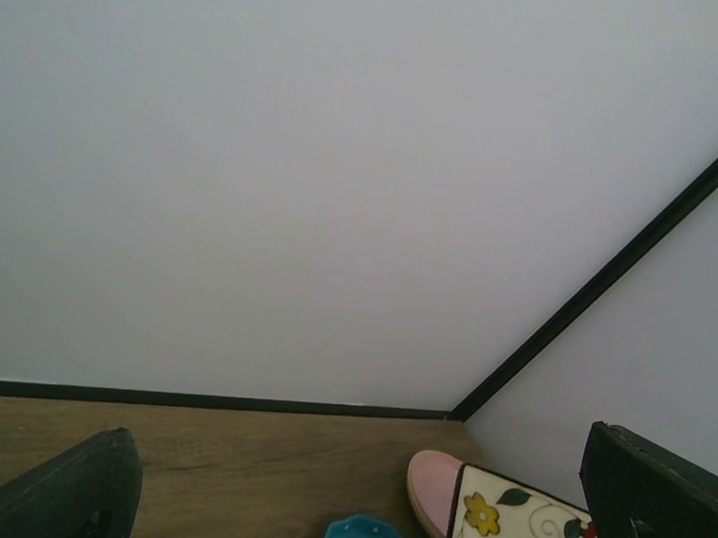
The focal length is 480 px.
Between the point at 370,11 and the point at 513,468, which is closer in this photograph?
the point at 370,11

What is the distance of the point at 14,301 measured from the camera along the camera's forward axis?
0.477 metres

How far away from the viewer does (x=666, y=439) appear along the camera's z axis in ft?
2.753

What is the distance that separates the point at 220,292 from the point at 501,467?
2.529 feet

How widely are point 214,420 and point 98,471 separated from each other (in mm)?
615

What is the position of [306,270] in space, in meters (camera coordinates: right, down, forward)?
(-0.068, 0.003, 0.627)

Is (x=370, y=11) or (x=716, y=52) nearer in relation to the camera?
(x=370, y=11)

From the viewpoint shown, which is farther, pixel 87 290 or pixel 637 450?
pixel 87 290

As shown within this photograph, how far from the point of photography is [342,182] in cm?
56.0

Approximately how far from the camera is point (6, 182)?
405 mm

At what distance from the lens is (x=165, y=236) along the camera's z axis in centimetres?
50.5

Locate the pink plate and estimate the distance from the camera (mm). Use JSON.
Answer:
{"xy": [433, 487], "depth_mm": 805}

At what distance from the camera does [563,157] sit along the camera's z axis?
70.4 cm

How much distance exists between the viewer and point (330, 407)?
0.851m

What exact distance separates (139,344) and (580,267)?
79.2 cm

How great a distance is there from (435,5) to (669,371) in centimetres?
76.9

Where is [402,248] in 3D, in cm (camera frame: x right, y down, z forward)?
(6.1, -2.8, 67.8)

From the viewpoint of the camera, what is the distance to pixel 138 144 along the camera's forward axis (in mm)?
434
